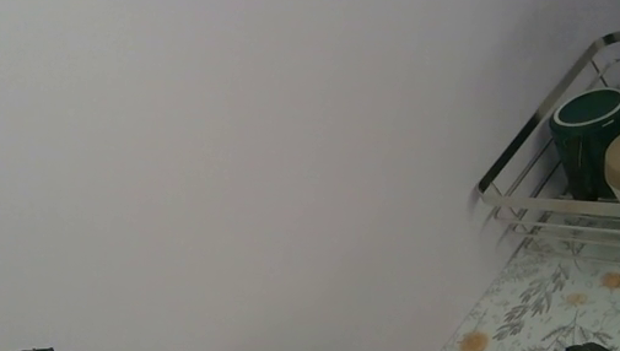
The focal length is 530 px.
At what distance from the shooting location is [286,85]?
1.386ft

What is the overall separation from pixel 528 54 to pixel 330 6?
0.269 m

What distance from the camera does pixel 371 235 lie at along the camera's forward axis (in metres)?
0.482

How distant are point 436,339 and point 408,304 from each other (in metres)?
0.059

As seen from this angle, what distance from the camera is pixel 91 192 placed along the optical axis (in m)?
0.345

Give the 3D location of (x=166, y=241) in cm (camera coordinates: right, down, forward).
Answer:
(-10.3, 4.7, 37.6)

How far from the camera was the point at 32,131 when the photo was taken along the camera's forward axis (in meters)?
0.323

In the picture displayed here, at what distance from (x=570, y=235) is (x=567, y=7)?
0.865 feet

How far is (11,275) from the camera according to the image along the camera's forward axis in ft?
1.057

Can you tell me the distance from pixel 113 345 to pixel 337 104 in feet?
0.833

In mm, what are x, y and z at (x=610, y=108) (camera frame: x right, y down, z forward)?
(295, -65, 528)

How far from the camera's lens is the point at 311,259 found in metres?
0.447

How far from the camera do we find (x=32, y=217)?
0.326 meters

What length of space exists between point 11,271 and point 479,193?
0.436 meters

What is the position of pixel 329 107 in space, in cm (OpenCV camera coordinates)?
(1.6, -5.7, 44.7)

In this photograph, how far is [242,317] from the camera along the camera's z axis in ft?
1.359

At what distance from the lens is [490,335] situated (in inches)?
20.70

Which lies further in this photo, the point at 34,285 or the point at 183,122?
the point at 183,122

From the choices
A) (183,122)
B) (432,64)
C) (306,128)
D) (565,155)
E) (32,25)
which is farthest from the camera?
(565,155)

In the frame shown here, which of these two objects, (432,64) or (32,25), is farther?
(432,64)

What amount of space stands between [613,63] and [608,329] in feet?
1.242

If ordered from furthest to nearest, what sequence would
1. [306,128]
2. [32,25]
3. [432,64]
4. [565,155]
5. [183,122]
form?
[565,155]
[432,64]
[306,128]
[183,122]
[32,25]

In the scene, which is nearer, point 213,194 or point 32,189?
point 32,189
